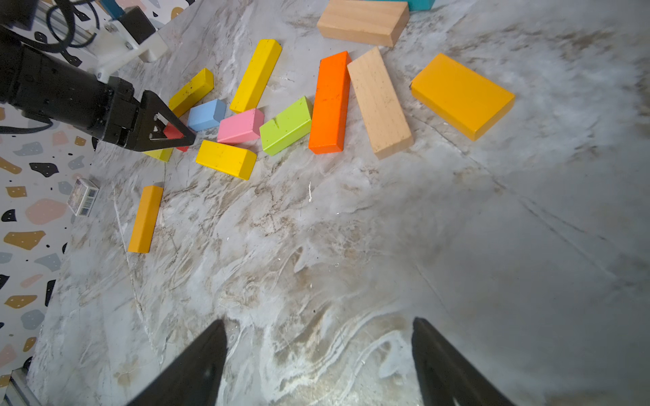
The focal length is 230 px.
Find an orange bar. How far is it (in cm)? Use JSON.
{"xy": [330, 102], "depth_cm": 20.5}
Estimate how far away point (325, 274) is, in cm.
18.5
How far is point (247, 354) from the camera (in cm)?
20.4
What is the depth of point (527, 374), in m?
0.118
